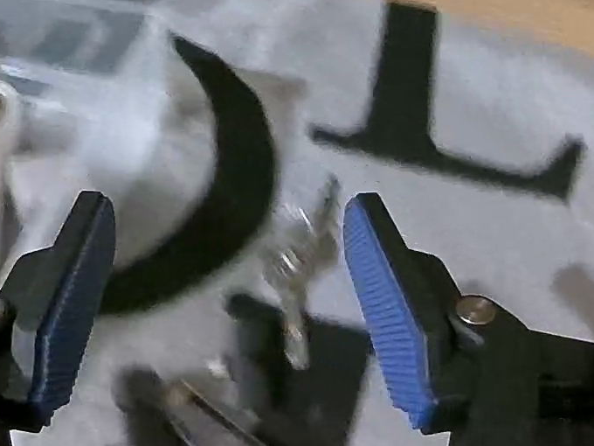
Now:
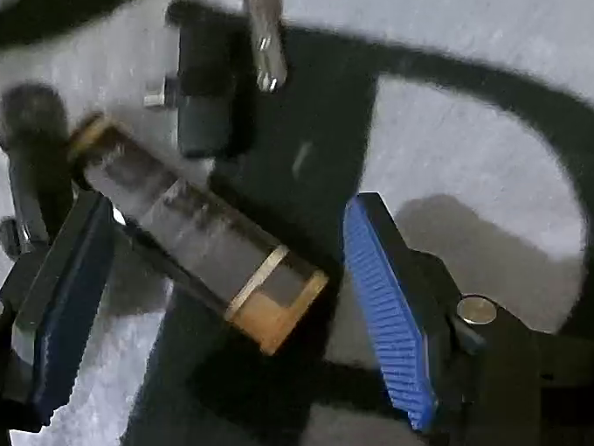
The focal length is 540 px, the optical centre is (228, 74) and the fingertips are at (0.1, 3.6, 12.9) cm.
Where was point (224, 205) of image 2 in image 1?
[262, 445]
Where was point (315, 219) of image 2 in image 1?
out of view
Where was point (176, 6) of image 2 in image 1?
[232, 299]
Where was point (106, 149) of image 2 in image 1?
[182, 402]
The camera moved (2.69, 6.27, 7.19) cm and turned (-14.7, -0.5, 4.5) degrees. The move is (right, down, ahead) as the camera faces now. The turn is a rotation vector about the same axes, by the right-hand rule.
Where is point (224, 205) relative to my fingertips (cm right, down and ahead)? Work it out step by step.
In image 1: (262, 445)
Lens distortion: too large to triangulate
Estimated depth ≈ 13.3 cm
Right of the camera = (x − centre x) × depth ÷ focal length = (224 − 228) × 13.3 ÷ 540 = -0.1 cm
Down from the camera = (y − centre y) × depth ÷ focal length = (205 − 74) × 13.3 ÷ 540 = 3.2 cm
Offset = (right, down, depth) − fingertips = (-0.1, 3.2, 13.3) − (0.1, 3.6, 12.9) = (-0.2, -0.4, 0.4) cm
Would closing now pinch that exact spot? yes
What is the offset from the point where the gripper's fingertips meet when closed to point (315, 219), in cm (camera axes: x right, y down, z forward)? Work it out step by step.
In image 1: out of view, so can't triangulate
Estimated depth ≈ 13.8 cm
Right of the camera = (x − centre x) × depth ÷ focal length = (315 − 228) × 13.8 ÷ 540 = 2.2 cm
Down from the camera = (y − centre y) × depth ÷ focal length = (219 − 74) × 13.8 ÷ 540 = 3.7 cm
Offset = (right, down, depth) − fingertips = (2.2, 3.7, 13.8) − (0.1, 3.6, 12.9) = (2.1, 0.1, 0.9) cm
Would closing now pinch that exact spot? maybe
